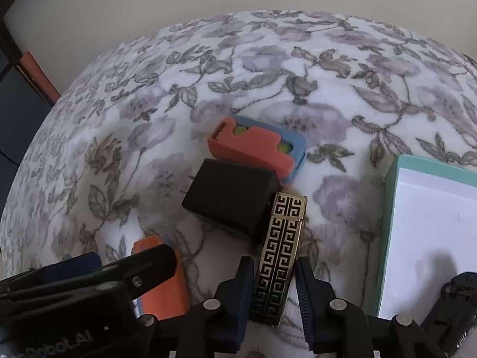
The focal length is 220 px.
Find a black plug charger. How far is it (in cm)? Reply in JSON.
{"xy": [232, 200], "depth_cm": 12.6}
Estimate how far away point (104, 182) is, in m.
0.19
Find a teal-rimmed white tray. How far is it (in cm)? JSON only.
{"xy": [389, 222], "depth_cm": 11.0}
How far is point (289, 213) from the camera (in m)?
0.13
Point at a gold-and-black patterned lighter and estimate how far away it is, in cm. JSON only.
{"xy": [278, 239], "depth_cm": 12.5}
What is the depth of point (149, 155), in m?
0.19
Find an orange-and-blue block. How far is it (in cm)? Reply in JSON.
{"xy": [254, 148], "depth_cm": 14.7}
